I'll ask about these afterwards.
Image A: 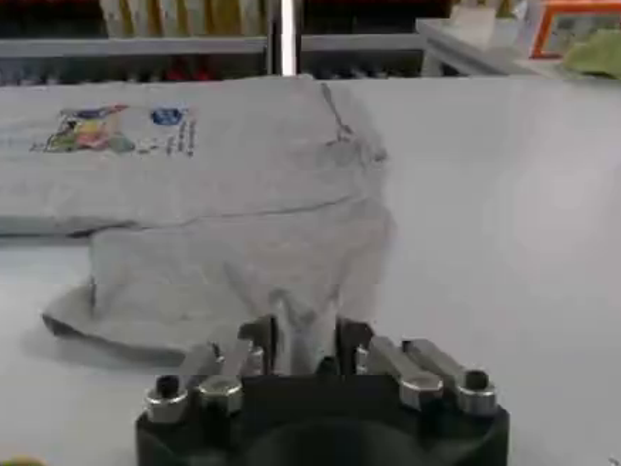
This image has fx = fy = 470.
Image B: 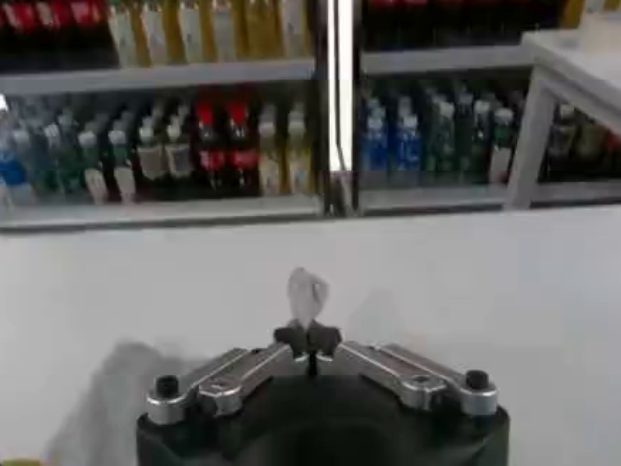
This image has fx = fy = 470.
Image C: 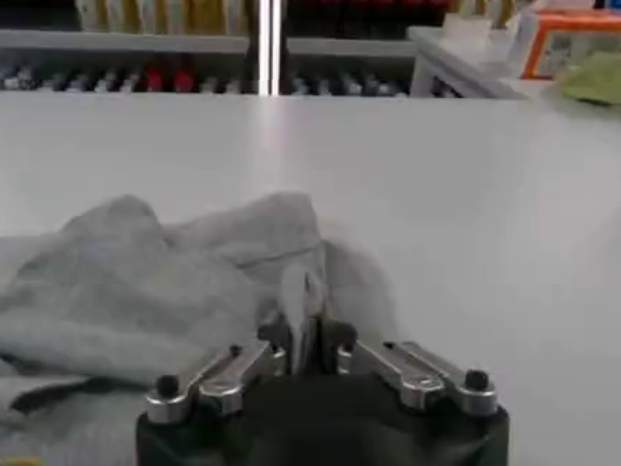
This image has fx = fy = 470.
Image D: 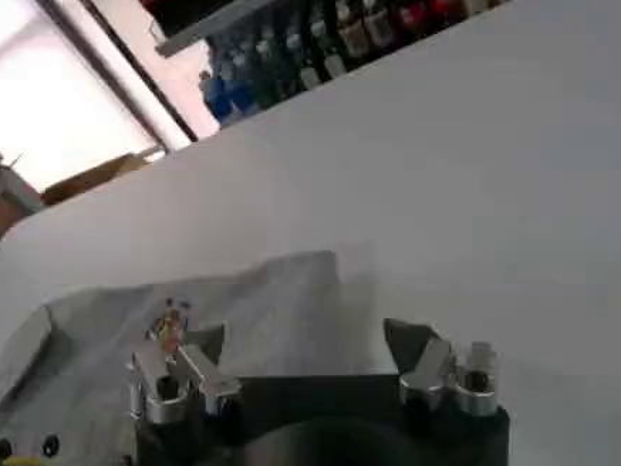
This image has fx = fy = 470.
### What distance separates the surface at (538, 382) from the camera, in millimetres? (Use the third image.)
The camera is 219 millimeters from the surface at (538, 382).

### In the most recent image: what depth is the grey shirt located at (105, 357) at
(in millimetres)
342 millimeters, roughly.

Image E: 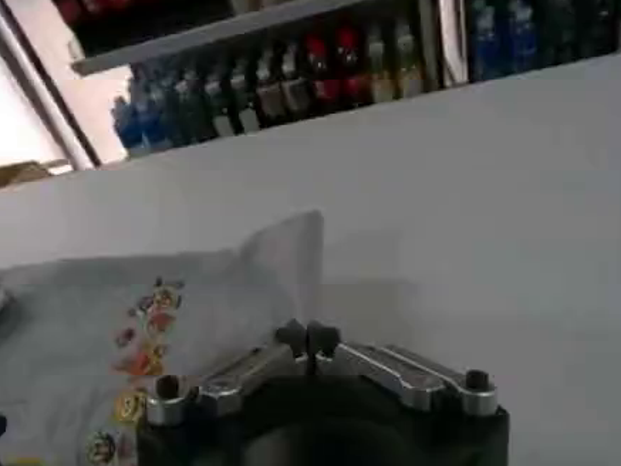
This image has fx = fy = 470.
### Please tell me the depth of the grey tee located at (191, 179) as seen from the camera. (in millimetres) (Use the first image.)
Close to 372 millimeters.

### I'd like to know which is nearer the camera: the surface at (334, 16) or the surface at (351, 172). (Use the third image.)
The surface at (351, 172) is closer to the camera.

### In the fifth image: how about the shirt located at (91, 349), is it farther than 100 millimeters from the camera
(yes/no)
Yes.

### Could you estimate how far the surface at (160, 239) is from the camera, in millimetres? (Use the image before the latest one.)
Roughly 433 millimeters.

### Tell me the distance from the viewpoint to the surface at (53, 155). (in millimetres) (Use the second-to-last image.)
The camera is 2458 millimeters from the surface at (53, 155).

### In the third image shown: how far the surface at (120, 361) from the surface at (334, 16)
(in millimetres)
I'd say 1239 millimeters.

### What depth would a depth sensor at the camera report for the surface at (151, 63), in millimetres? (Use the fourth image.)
The surface at (151, 63) sits about 2012 millimeters away.

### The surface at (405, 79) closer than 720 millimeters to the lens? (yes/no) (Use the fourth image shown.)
Yes.

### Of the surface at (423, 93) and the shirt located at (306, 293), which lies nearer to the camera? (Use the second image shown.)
The shirt located at (306, 293) is in front.

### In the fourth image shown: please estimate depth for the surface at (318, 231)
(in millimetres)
The camera is 333 millimeters from the surface at (318, 231).

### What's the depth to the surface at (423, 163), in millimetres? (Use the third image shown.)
Approximately 427 millimeters.

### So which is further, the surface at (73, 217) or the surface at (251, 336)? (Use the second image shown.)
The surface at (73, 217) is further.

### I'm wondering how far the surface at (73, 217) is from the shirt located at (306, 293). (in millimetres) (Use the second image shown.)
Straight line: 1054 millimeters.

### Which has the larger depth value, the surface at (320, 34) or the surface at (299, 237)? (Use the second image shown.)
The farther one is the surface at (320, 34).

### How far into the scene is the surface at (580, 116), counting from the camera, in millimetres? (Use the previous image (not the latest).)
It's 286 millimeters away.

